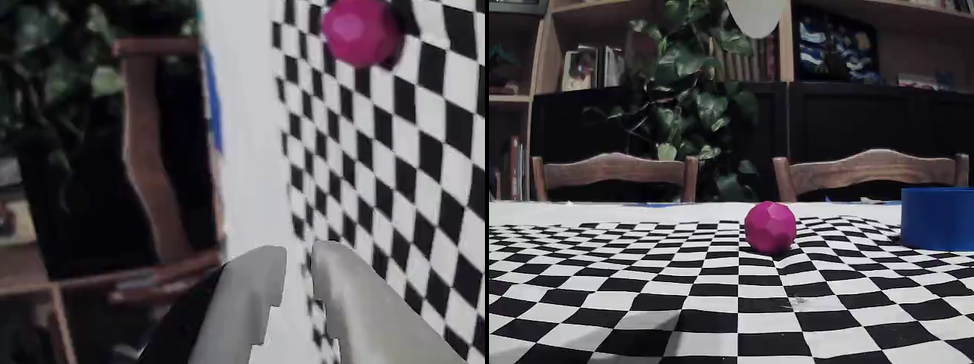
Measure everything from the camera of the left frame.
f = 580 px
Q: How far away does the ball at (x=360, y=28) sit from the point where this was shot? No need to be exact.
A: 9in
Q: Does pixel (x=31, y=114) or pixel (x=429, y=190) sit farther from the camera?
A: Pixel (x=31, y=114)
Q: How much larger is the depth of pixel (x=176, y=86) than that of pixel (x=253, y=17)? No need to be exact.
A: 21in
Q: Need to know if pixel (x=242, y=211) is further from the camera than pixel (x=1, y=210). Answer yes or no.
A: No
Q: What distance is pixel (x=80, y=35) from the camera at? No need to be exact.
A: 38in
